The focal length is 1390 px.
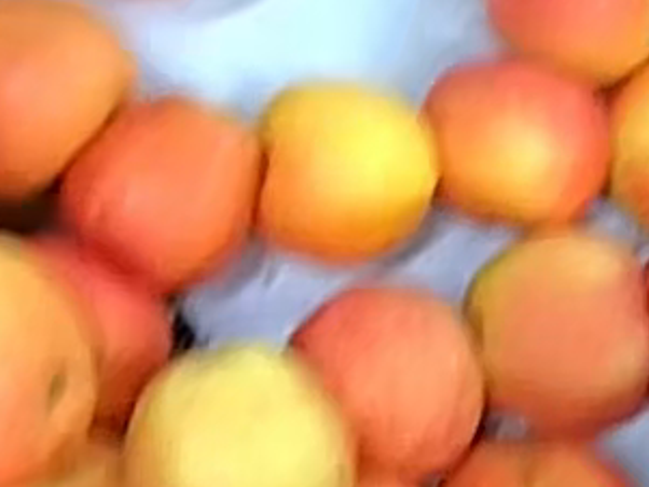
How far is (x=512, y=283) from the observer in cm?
47.6

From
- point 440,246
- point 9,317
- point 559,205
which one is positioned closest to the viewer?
point 9,317

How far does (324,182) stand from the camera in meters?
0.466

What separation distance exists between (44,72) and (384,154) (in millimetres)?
115

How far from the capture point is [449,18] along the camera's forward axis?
543 millimetres

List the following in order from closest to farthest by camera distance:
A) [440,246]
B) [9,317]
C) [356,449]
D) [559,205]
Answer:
1. [9,317]
2. [356,449]
3. [559,205]
4. [440,246]

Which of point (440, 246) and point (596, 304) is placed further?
point (440, 246)

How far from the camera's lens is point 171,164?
0.456 meters

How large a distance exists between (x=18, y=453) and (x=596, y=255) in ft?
0.667

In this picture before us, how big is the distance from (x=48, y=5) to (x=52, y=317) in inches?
4.77

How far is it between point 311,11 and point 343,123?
7.5cm

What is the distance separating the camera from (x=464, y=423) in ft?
1.502

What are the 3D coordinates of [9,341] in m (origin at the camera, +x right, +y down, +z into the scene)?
(-0.085, 0.026, 0.380)

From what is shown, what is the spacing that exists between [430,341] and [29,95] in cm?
15.2

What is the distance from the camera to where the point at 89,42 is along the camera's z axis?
0.459 meters

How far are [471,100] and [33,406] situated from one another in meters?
0.181

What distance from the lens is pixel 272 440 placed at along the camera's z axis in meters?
0.400

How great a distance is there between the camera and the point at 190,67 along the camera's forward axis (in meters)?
0.513

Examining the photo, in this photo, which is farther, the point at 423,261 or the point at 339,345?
the point at 423,261

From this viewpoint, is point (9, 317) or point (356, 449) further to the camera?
point (356, 449)

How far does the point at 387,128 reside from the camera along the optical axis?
47.1cm

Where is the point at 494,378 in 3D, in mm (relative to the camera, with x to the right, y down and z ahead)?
(58, 46, 471)

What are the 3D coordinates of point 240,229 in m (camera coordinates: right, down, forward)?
(-0.028, -0.005, 0.468)
